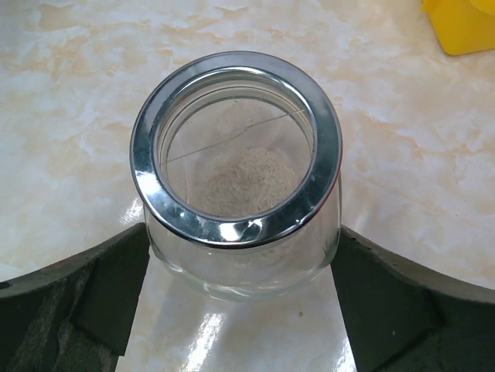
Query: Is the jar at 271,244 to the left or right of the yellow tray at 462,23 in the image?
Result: Left
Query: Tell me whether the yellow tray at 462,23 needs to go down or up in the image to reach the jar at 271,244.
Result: Down
